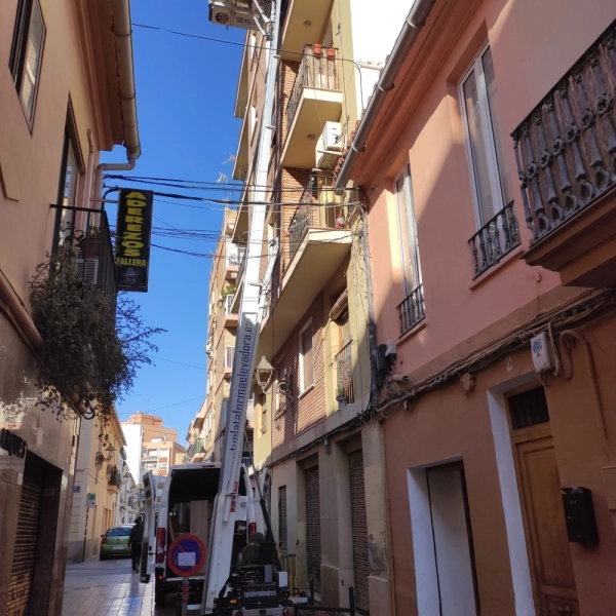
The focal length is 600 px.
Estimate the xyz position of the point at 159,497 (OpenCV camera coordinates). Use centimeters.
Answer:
(-298, 380, 1211)

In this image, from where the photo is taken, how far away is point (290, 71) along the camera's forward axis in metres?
16.2

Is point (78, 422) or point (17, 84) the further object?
point (78, 422)

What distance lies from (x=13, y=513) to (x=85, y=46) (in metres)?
6.25

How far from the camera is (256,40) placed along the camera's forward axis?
19.4 metres

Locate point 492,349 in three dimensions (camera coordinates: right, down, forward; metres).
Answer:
(1.80, 0.41, 5.88)

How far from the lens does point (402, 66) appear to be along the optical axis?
7.90 m

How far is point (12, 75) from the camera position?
17.7 feet

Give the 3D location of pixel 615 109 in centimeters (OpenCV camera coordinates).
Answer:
(195, -126, 382)

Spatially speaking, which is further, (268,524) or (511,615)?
(268,524)

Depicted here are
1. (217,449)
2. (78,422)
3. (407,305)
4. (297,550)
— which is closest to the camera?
(407,305)

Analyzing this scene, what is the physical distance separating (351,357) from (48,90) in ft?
20.7

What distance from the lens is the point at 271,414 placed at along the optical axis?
17828 mm

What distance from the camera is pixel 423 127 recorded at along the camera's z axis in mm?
8062

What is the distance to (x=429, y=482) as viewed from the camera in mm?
7918

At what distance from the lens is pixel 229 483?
8.46 metres

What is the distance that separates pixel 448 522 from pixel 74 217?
6.53 m

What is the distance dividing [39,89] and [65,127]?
1535 millimetres

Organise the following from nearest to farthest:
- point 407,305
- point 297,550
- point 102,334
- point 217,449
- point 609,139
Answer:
point 609,139 < point 102,334 < point 407,305 < point 297,550 < point 217,449

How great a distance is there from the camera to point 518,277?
567 cm

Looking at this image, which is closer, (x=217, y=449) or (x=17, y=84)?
(x=17, y=84)

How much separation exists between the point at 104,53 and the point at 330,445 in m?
7.71

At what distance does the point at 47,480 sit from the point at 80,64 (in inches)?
228
